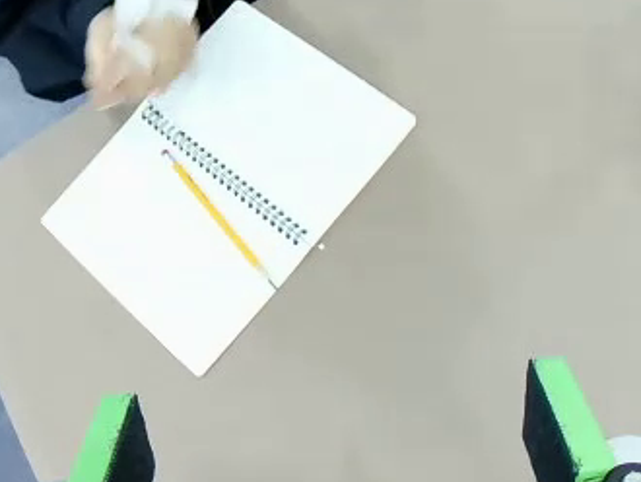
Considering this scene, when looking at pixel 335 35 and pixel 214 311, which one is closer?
pixel 214 311

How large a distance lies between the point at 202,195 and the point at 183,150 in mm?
46

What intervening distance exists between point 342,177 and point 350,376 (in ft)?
0.53

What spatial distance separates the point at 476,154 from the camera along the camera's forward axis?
1.878 ft

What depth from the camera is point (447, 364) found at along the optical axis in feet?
1.76

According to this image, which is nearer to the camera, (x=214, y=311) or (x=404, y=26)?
(x=214, y=311)

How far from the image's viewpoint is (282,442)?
0.54 meters

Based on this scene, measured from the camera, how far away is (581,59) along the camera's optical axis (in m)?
0.58

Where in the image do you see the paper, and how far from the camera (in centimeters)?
(148,14), 53.5 centimeters

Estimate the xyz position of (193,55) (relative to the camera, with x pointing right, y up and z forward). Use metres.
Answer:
(-0.116, 0.170, 0.623)

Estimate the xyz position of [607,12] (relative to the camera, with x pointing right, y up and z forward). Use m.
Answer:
(0.266, 0.203, 0.586)

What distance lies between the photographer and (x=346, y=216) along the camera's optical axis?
57.5 centimetres

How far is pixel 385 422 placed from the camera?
0.53 metres

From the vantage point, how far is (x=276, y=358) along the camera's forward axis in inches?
21.85

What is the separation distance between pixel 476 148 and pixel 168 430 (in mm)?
343

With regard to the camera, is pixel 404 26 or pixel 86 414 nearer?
pixel 86 414

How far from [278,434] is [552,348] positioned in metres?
0.22

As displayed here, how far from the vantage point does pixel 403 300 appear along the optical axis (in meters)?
0.55
